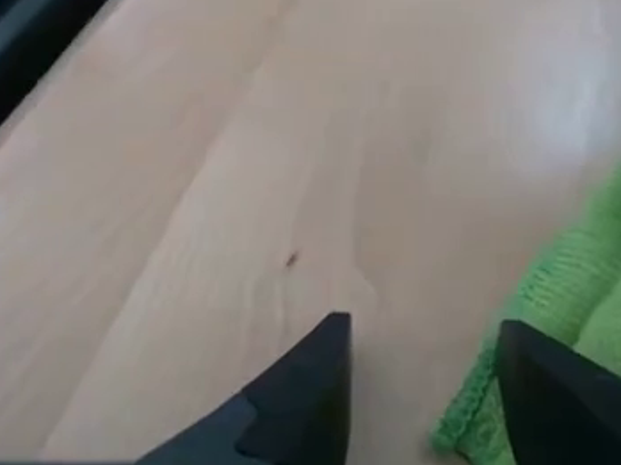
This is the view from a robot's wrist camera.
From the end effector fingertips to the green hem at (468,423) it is 0.014 m.
